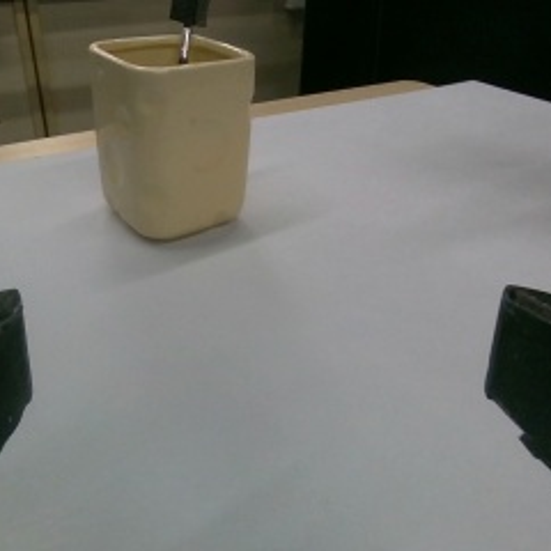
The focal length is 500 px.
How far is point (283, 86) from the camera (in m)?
1.95
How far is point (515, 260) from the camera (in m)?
0.32
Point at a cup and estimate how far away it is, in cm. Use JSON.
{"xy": [171, 106], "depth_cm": 26.7}
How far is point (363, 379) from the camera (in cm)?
23.1
